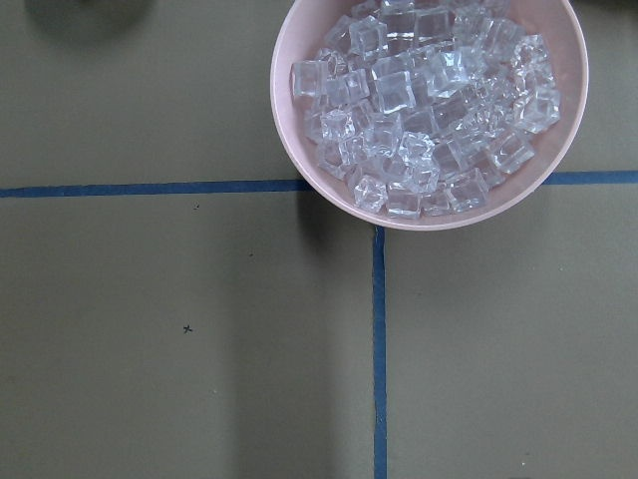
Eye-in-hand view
- sensor-to-spot at pixel <162, 247> distance (cm): 41.5
- estimated 3D distance, the spot at pixel <162, 247> to the spot at pixel <154, 198> (cm): 4.6
- the spot at pixel <431, 329> z-depth (cm): 38.2
- camera depth of the spot at pixel <616, 176> (cm): 37.3
- camera-to-spot at pixel <154, 198> distance (cm): 41.9
- depth at the spot at pixel <436, 198> (cm): 33.5
- the spot at pixel <203, 105> camera distance (cm): 41.8
